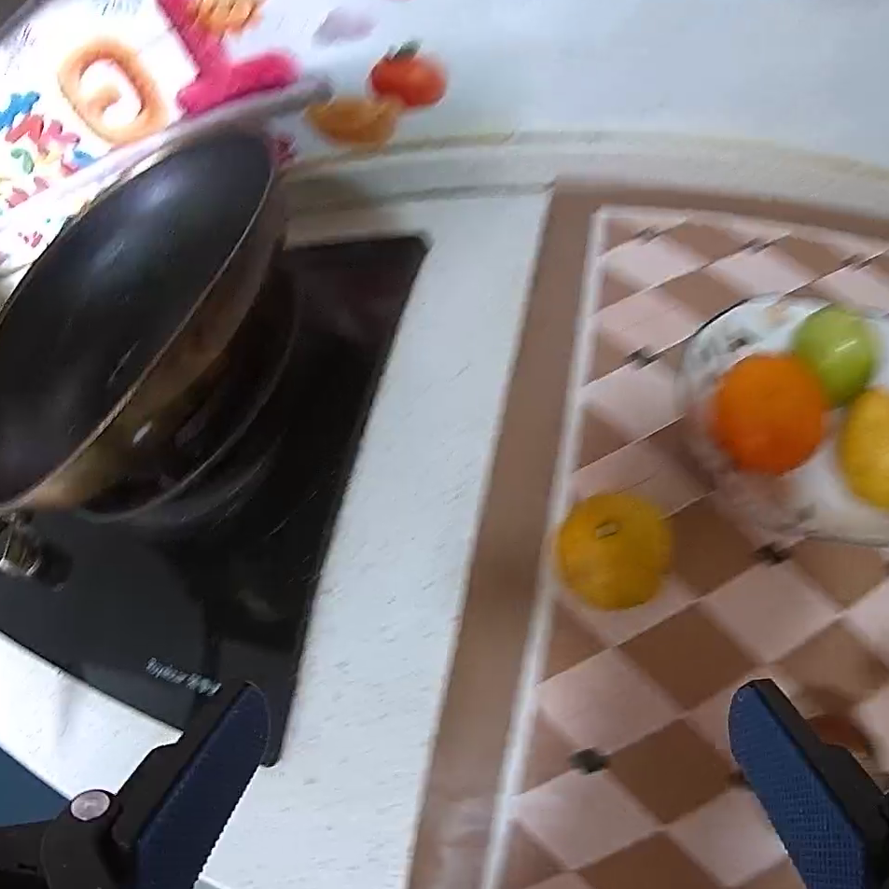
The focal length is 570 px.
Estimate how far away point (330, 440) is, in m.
0.363
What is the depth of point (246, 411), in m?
0.318
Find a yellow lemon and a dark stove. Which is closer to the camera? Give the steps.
Yellow lemon: at (613, 546), depth ≈ 24.9 cm
Dark stove: at (173, 614), depth ≈ 34.2 cm
Depths: 24.9 < 34.2
Answer: yellow lemon
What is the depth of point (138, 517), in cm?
37.3
